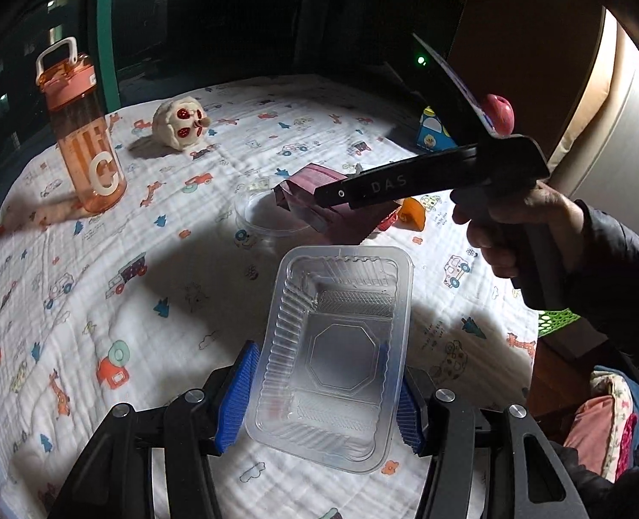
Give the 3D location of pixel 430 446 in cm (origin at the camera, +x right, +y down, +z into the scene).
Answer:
(3.3, 5.4, 5.8)

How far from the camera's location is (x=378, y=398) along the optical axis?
10.7cm

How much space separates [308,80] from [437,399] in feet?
2.71

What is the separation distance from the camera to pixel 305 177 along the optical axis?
0.785 ft

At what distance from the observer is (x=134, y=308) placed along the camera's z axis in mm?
189

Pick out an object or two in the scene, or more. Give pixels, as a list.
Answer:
- clear ribbed plastic tray (333, 356)

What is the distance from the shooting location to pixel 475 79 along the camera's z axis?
405mm

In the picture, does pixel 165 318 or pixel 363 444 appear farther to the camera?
pixel 165 318

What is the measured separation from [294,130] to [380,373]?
1.388 ft

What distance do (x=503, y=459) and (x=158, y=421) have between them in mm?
104

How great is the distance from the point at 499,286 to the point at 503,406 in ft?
0.46

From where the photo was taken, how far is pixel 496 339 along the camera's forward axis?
0.21 m

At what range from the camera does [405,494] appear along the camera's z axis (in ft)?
0.41

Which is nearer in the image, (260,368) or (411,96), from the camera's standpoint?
(260,368)

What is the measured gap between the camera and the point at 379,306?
0.13 m

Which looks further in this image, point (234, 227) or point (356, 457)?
point (234, 227)

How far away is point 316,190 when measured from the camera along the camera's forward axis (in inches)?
8.41

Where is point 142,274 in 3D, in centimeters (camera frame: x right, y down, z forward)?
(-16.9, 1.2, 21.1)
